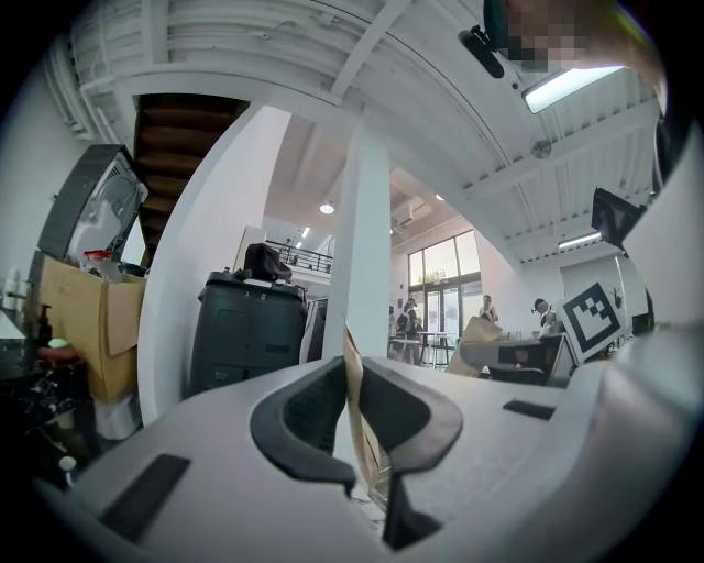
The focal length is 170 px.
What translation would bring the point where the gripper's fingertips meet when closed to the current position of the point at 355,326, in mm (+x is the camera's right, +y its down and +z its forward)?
(8, 125, 506)

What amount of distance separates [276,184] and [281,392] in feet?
20.55

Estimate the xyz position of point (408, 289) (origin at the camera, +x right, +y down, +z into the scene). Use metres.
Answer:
(2.468, 0.454, 6.941)

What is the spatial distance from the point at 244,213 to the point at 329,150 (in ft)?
13.25

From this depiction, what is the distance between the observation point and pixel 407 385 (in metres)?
0.07

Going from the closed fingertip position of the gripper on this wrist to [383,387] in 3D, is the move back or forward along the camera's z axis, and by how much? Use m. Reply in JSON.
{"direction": "back", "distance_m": 0.033}

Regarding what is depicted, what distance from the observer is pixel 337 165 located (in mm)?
4606

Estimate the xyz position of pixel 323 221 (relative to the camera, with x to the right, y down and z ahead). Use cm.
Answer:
(-106.4, -223.3, 616.0)

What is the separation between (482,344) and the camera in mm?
159

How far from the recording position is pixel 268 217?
5515 millimetres

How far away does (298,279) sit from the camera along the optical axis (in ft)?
20.27

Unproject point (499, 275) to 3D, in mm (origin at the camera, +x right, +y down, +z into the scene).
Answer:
(4274, -110, 3843)

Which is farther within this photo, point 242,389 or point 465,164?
point 465,164

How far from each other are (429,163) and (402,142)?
38.2 centimetres

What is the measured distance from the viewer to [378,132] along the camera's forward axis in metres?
0.98

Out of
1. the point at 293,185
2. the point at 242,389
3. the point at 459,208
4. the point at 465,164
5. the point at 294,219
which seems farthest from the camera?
the point at 294,219

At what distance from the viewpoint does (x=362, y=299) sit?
65.0 centimetres

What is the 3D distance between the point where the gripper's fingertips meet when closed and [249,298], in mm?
782

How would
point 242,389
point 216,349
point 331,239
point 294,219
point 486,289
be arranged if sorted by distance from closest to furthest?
point 242,389 < point 216,349 < point 486,289 < point 294,219 < point 331,239

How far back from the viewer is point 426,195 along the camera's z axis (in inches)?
195.79

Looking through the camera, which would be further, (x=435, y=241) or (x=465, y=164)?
(x=435, y=241)

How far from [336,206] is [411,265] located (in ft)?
13.34

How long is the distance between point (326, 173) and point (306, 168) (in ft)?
2.13

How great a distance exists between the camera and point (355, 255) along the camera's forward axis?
2.215 feet

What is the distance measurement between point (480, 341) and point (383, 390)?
6.95 inches

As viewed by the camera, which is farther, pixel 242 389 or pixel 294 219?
pixel 294 219

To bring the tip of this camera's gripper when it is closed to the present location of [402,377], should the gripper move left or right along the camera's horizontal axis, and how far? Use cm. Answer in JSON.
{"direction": "right", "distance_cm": 1.8}
